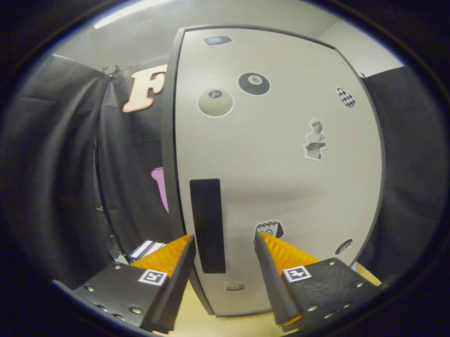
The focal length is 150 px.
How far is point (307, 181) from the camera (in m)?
0.17
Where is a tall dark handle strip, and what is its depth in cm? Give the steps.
Pixel: (207, 225)
Endpoints: (194, 227), (222, 225)
Size in the image = √((222 − 194)² + (227 − 225)²) = 28 px
Physical size ≈ 3.0 cm
Depth = focal length × physical size ÷ size in the image = 150 × 3.0 ÷ 28 = 16.1 cm
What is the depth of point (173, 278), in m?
0.07
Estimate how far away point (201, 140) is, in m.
0.17
